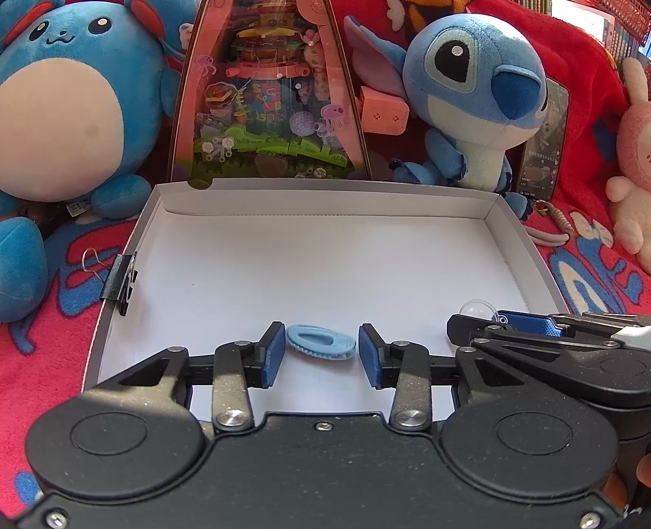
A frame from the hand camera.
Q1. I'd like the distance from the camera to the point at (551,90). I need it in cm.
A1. 25.1 cm

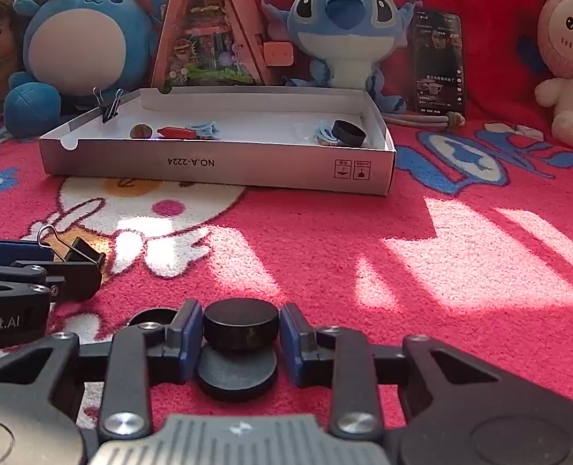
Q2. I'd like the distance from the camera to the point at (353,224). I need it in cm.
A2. 26.1 cm

